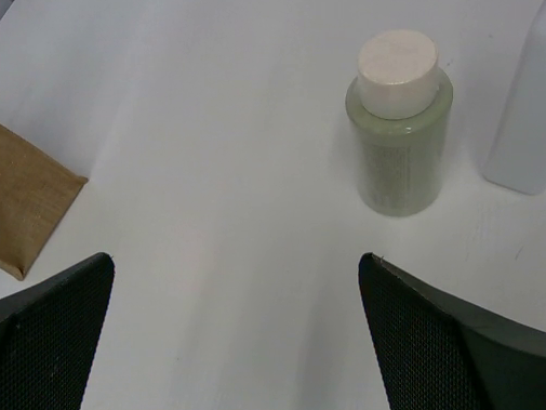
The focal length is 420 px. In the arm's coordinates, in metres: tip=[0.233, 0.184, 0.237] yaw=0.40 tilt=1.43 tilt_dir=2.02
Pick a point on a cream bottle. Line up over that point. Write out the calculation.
Cream bottle: at (399, 134)
Spot straight below the gripper: (335, 370)
Error right in the image ~ 0.073 m
Error up in the image ~ 0.120 m
Image right, in the arm's axes = (cos(yaw), sin(yaw)) = (cos(0.40), sin(0.40)) = (0.921, 0.389)
Image up, in the arm's axes = (-sin(yaw), cos(yaw)) = (-0.389, 0.921)
Move = error right * image right + error up * image up = 0.073 * (0.921, 0.389) + 0.120 * (-0.389, 0.921) = (0.021, 0.139) m
New position = tip + move = (0.233, 0.184) + (0.021, 0.139) = (0.254, 0.323) m
Length of the move = sqrt(0.021**2 + 0.139**2) = 0.141 m
Already lined up (within 0.02 m)? 0.141 >= 0.02, so no
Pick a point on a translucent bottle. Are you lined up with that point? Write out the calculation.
Translucent bottle: at (543, 91)
Spot straight below the gripper: (335, 370)
Error right in the image ~ 0.156 m
Error up in the image ~ 0.125 m
Image right, in the arm's axes = (cos(yaw), sin(yaw)) = (cos(0.40), sin(0.40)) = (0.921, 0.389)
Image up, in the arm's axes = (-sin(yaw), cos(yaw)) = (-0.389, 0.921)
Move = error right * image right + error up * image up = 0.156 * (0.921, 0.389) + 0.125 * (-0.389, 0.921) = (0.095, 0.176) m
New position = tip + move = (0.233, 0.184) + (0.095, 0.176) = (0.328, 0.360) m
Length of the move = sqrt(0.095**2 + 0.176**2) = 0.200 m
Lined up (within 0.02 m)? 0.200 >= 0.02, so no
